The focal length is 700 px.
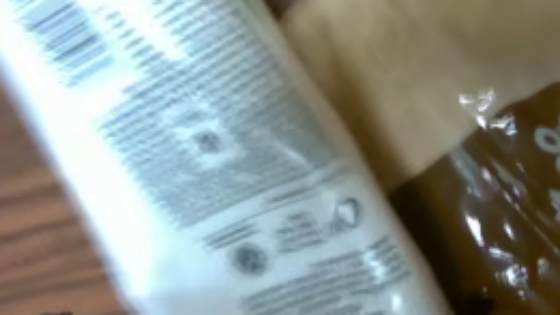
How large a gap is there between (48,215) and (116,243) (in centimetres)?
5.5

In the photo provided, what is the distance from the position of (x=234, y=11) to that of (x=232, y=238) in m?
0.042

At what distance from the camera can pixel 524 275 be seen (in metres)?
0.142

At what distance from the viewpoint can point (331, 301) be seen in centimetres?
13.5

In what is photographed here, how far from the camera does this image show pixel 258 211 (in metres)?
0.133

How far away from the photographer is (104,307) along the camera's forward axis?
0.626ft

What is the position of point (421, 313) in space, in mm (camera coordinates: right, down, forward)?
(28, 31, 138)

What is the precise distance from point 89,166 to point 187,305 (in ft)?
0.104

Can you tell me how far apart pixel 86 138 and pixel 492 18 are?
3.17 inches

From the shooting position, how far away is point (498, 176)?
5.49 inches

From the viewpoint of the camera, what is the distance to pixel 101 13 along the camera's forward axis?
4.99 inches

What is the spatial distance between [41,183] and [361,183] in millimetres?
88

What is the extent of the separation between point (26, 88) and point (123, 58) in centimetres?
2.1

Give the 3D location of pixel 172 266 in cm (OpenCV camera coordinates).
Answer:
(-1.9, 2.0, 13.7)

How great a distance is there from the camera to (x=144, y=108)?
132 millimetres

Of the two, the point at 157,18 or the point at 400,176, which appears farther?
the point at 400,176

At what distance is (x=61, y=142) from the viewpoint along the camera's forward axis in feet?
0.457

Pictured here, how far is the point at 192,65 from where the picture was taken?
0.128 m

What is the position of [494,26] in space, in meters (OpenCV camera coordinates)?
(0.043, -0.026, 0.133)
